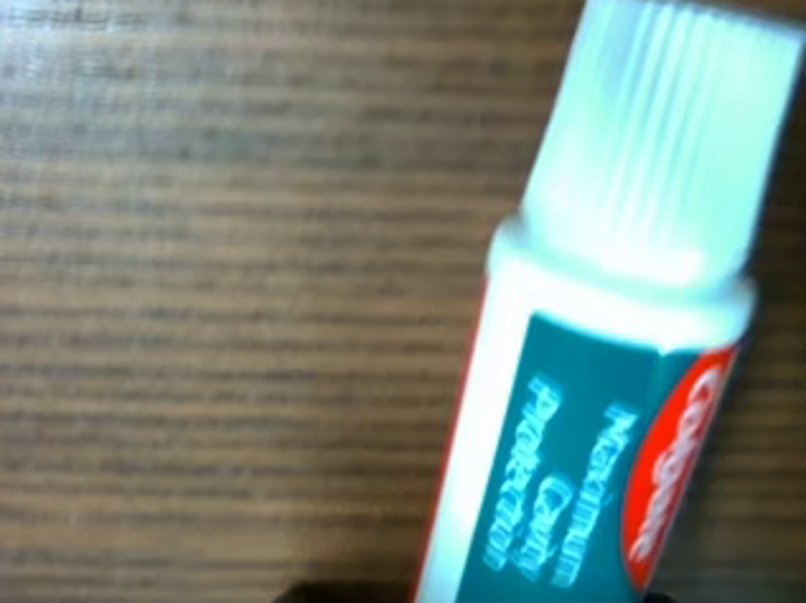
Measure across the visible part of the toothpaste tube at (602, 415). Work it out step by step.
Actual size ≈ 1.9 cm
Opposite edges: (466, 382), (703, 440)
Apparent size = √((703 - 466)² + (440 - 382)²) = 244 px
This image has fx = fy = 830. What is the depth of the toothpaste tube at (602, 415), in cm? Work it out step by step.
Depth = focal length · actual size / apparent size = 830 · 1.9 / 244 = 6.5 cm
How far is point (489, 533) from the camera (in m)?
0.067
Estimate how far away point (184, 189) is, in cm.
8.0
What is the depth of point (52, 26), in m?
0.074
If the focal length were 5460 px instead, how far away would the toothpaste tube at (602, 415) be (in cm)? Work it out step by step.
Depth = focal length · actual size / apparent size = 5460 · 1.9 / 244 = 42.5 cm
